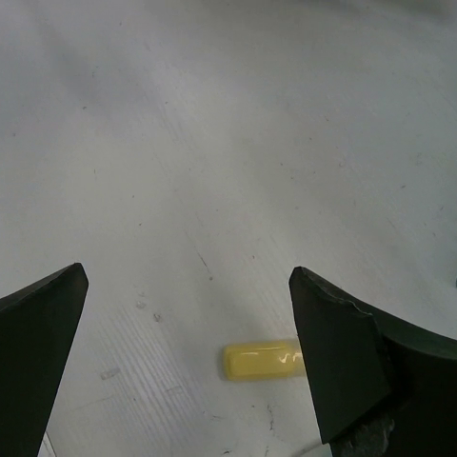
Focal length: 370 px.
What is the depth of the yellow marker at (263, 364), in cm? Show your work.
True size ≈ 2.3 cm
Opposite edges: (261, 341), (265, 378)
Size in pixels = √((265 − 261)² + (378 − 341)²) = 37 px
Depth = focal length × true size / size in pixels = 370 × 2.3 / 37 = 23.0 cm
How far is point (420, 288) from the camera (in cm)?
25.7
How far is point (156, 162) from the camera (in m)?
0.301
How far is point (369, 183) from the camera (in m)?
0.279
